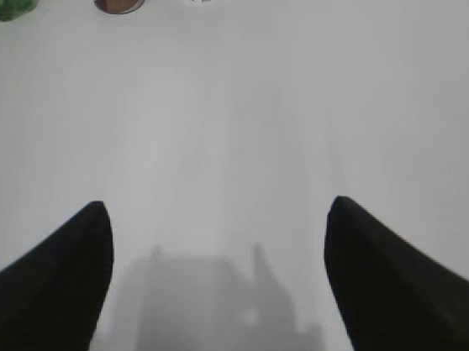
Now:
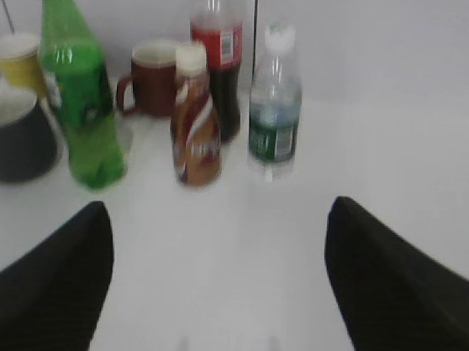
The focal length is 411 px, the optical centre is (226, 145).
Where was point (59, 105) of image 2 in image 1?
out of view
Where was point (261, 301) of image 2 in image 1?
[191, 112]
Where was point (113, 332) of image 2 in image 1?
[39, 150]
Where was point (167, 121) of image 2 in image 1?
out of view
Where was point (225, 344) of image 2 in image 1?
[156, 151]
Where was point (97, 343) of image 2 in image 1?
[22, 160]
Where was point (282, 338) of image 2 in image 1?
[212, 142]
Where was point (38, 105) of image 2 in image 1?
out of view
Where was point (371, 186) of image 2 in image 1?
[304, 5]
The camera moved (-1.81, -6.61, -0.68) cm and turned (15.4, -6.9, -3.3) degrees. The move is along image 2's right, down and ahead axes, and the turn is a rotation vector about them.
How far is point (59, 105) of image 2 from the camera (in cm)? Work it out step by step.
In image 1: out of view, so can't triangulate
Depth ≈ 40.4 cm
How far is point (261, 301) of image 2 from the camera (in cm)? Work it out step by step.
In image 1: (191, 112)
Lens distortion: small
Without the rotation = (191, 112) rotated by (-15.4, 6.9, 3.3) degrees = (239, 223)
Parallax in y = 223 - 301 = -78 px
Pixels from centre = 223 - 145 = 78 px
Depth = (focal length * move down - pixels from centre * move ahead) / parallax = (411 * (-6.61) - 78 * (-0.68)) / (-78) = (-2716.71 - (-53.04)) / (-78) = -2663.67 / (-78) = 34.1 cm
